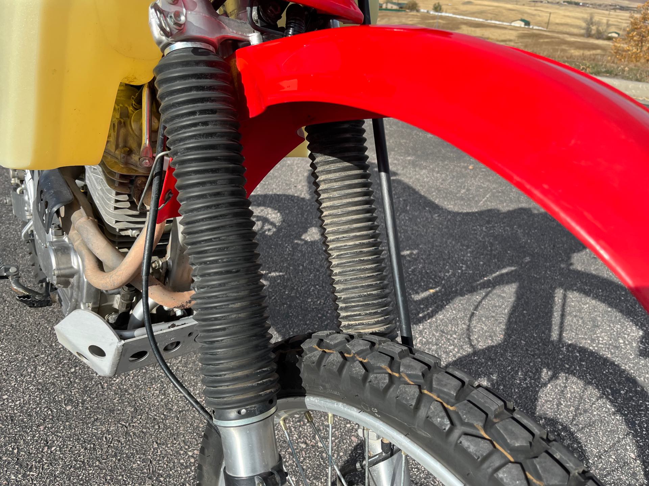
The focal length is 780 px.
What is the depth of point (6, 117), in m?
0.974
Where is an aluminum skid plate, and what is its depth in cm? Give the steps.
Pixel: (120, 349)
Endpoints: (56, 338), (198, 347)
Apparent size = √((198 − 56)² + (347 − 338)²) = 142 px
Physical size ≈ 22.0 cm
Depth = focal length × physical size ÷ apparent size = 780 × 22.0 ÷ 142 = 120.8 cm
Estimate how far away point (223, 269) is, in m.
0.823
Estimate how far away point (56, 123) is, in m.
0.977
